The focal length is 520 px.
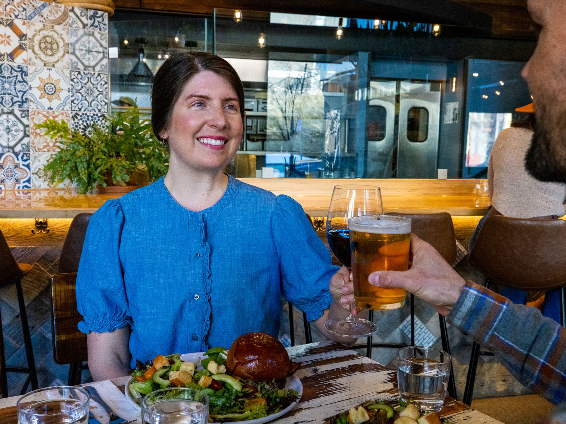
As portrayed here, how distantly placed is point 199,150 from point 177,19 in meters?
3.97

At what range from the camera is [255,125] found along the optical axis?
4772 millimetres

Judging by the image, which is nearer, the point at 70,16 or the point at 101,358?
the point at 101,358

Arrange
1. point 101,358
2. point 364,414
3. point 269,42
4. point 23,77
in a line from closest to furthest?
point 364,414, point 101,358, point 23,77, point 269,42

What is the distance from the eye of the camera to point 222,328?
4.76 feet

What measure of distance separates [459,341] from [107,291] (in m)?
2.51

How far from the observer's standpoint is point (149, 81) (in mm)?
4930

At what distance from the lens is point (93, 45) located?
12.3 ft

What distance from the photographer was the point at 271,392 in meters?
0.92

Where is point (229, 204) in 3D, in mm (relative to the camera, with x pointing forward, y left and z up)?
(1525, 156, 21)

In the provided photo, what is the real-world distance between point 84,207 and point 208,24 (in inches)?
114

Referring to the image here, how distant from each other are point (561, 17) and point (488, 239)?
6.96 ft

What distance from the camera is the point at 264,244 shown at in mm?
1522

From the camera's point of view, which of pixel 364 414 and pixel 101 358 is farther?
pixel 101 358

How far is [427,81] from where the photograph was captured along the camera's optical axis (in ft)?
16.8

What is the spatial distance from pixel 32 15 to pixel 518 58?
4566 mm

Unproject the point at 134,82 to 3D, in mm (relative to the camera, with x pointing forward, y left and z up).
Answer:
(4908, 1392, 1208)

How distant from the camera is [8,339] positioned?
279cm

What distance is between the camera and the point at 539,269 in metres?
2.50

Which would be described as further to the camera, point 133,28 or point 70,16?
point 133,28

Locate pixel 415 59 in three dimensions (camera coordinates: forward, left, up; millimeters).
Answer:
(5117, -1297, 1501)

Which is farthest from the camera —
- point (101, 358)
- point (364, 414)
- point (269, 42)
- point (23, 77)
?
point (269, 42)

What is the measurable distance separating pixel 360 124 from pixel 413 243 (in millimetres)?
4059
